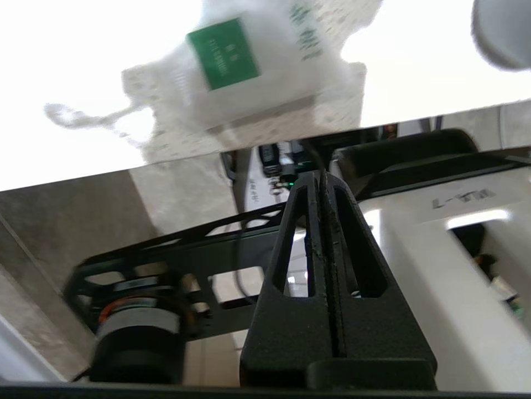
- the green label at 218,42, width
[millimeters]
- Maybe 26 millimeters.
